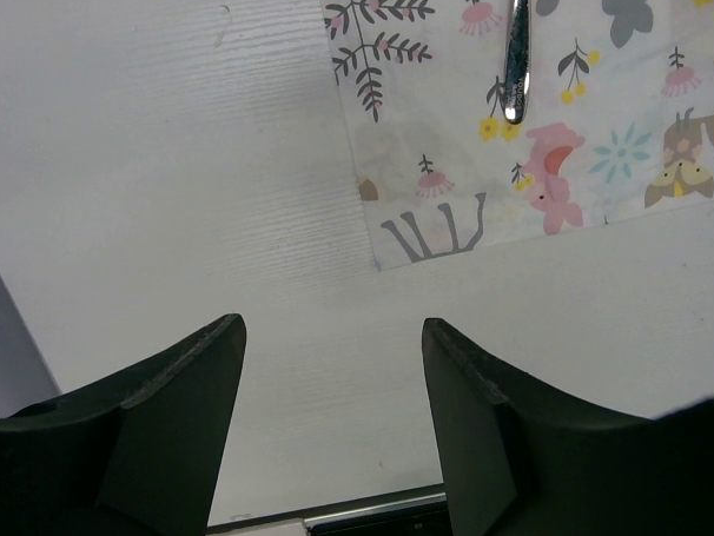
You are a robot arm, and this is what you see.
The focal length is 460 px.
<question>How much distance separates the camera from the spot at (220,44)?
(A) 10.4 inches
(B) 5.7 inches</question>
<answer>(A) 10.4 inches</answer>
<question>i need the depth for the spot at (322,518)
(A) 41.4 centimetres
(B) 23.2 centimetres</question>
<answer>(A) 41.4 centimetres</answer>
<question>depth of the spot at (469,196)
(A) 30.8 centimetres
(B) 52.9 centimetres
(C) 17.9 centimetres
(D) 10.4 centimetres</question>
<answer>(A) 30.8 centimetres</answer>
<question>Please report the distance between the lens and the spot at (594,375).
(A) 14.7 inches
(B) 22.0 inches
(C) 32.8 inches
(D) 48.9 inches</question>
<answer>(A) 14.7 inches</answer>
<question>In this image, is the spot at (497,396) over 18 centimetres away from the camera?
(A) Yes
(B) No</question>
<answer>(B) No</answer>
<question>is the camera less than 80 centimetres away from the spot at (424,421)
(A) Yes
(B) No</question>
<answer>(A) Yes</answer>
